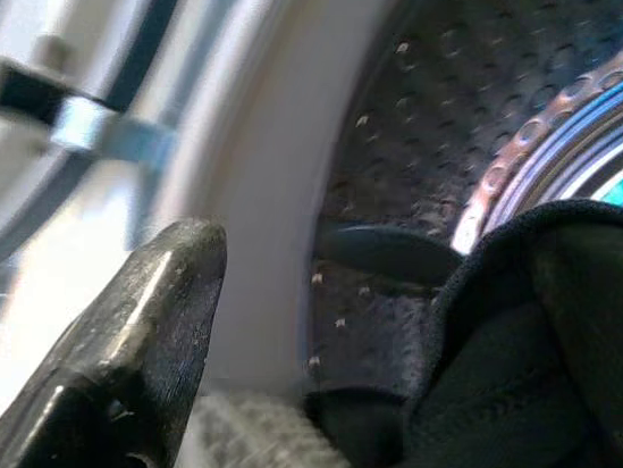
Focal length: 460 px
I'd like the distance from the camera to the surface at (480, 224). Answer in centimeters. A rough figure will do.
52 cm.
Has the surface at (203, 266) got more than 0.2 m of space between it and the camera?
No.
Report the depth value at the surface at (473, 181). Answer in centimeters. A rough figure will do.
52 cm.
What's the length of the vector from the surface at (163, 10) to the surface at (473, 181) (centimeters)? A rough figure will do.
43 cm.
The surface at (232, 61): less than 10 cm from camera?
No.
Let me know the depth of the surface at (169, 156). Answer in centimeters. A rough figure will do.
17 cm.
